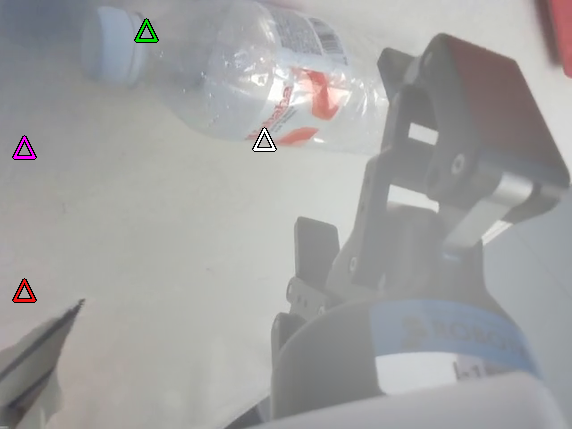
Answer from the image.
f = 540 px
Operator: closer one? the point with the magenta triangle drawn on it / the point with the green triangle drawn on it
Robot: point with the green triangle drawn on it
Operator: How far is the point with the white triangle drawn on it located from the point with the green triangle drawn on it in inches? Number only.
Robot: 3.2
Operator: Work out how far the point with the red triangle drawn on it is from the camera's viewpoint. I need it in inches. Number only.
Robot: 15.2
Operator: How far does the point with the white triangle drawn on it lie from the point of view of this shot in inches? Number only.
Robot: 11.4
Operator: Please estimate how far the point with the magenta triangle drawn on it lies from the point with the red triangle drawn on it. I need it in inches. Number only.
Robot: 5.2
